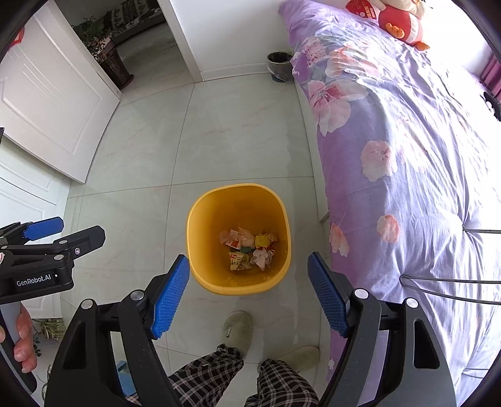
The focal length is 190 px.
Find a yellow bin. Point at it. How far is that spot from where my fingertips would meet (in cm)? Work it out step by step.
Where the fingertips would meet: at (252, 259), depth ≈ 12.9 cm
Yellow bin: at (200, 219), depth ≈ 44.2 cm
Forward = object depth - fingertip depth = 44.2 - 12.9 = 31.3 cm
Right of the fingertips ≈ -11.8 cm
Down from the fingertips ≈ -0.5 cm
Straight-line distance = √(forward² + right² + down²) = √(31.3² + (-11.8)² + (-0.5)²) = 33.5 cm
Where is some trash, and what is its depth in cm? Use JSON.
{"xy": [248, 248], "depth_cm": 55.8}
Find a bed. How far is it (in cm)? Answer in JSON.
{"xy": [406, 157], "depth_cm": 25.5}
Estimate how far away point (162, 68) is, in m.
1.271
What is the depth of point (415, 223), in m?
0.228
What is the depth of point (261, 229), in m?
0.586
